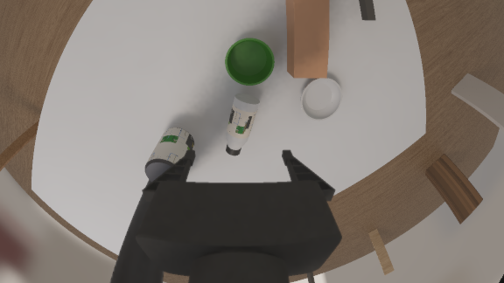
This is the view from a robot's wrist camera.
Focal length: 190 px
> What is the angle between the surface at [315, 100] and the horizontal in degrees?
0
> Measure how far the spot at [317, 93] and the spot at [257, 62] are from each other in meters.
0.129
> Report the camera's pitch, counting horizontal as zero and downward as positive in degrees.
55
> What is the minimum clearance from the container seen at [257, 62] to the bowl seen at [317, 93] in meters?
0.072
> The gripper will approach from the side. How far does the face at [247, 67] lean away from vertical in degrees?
90
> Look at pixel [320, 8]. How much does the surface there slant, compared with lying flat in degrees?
0
